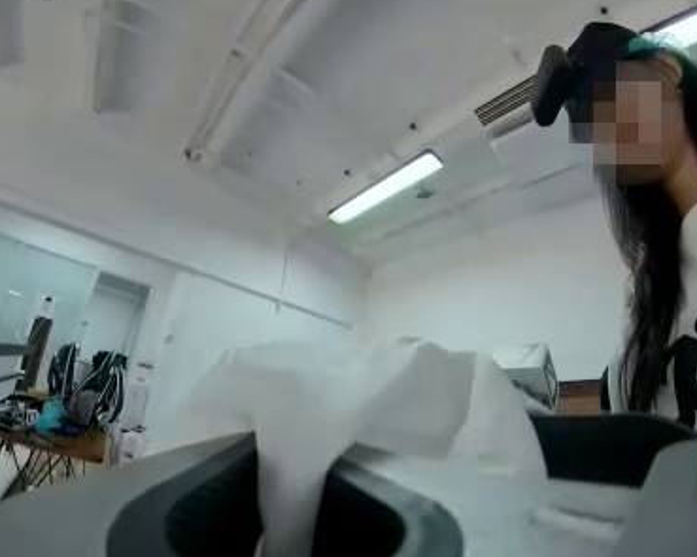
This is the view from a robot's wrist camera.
true distance point x=350, y=291 to point x=50, y=444:
3.58 metres
point x=152, y=374 z-depth:
2.98 metres
depth at point x=50, y=444:
0.59 metres
depth at point x=418, y=238:
3.62 metres
point x=263, y=308 → point x=418, y=238 length:
2.06 metres
